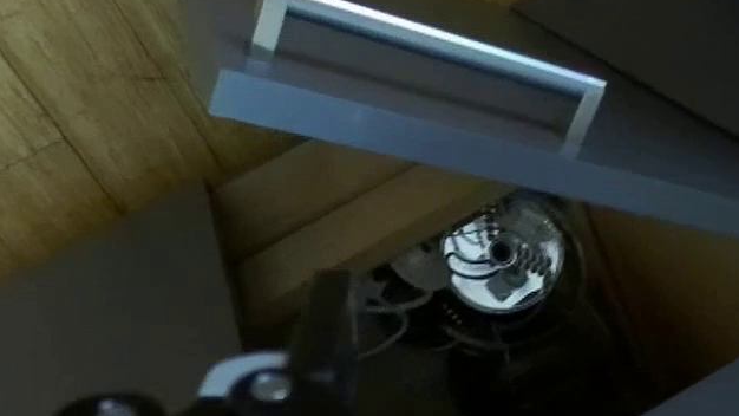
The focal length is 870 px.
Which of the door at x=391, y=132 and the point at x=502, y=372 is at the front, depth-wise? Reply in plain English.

The door at x=391, y=132, by the look of it.

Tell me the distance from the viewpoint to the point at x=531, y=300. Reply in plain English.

The camera is 103.7 cm from the point at x=531, y=300.

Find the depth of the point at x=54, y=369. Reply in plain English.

79.8 cm.

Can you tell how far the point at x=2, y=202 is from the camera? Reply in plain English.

106.7 cm from the camera.

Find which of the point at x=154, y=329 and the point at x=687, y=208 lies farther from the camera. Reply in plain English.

My answer is the point at x=154, y=329.

